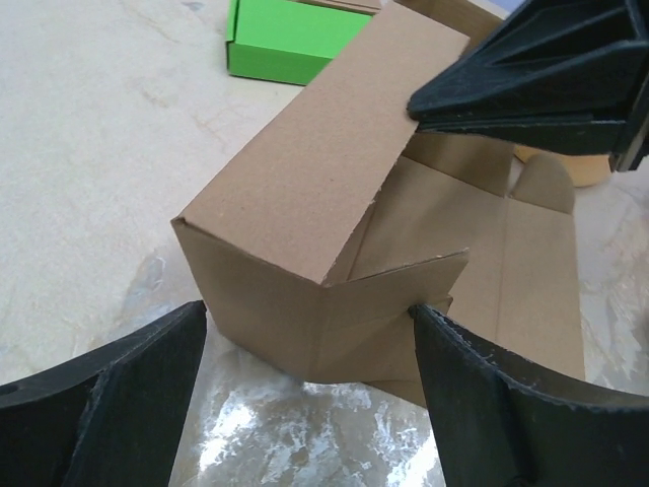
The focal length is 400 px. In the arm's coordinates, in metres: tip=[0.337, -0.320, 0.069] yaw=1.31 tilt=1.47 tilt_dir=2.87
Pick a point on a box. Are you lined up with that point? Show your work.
Box: at (343, 220)
Going straight down, the gripper lands at: (309, 312)
Gap right in the picture: about 0.006 m
Gap up in the picture: about 0.017 m
Picture right, in the arm's axes = (cos(yaw), sin(yaw)) = (cos(1.31), sin(1.31)) = (0.258, 0.966)
Picture up, in the arm's axes = (-sin(yaw), cos(yaw)) = (-0.966, 0.258)
Move = gap right * picture right + gap up * picture up = 0.006 * (0.258, 0.966) + 0.017 * (-0.966, 0.258) = (-0.015, 0.010) m
Goal = tip + move = (0.337, -0.320) + (-0.015, 0.010) = (0.322, -0.310) m
Length of the move = sqrt((-0.015)^2 + 0.010^2) = 0.018 m
Lined up (within 0.02 m)? 0.018 < 0.02, so yes
